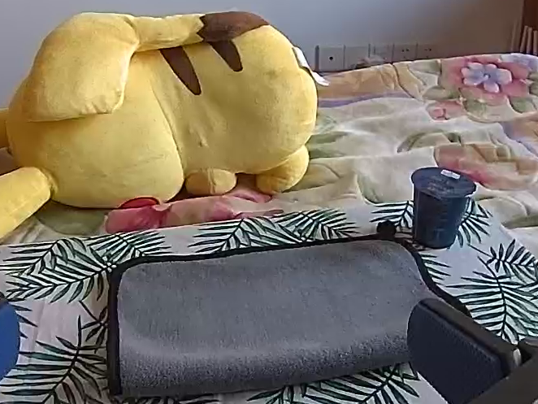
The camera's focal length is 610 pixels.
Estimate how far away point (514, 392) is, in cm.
7.7
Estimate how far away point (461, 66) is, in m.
1.057
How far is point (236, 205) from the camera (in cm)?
71.9
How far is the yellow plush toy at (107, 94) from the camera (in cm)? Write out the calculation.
Actual span ≈ 22.9 cm
Endpoints: (92, 12), (129, 204)
Span in the image = sqrt((129 - 92)^2 + (204 - 12)^2) = 196 px
Distance = focal length * actual span / span in the image = 610 * 22.9 / 196 = 71.3 cm
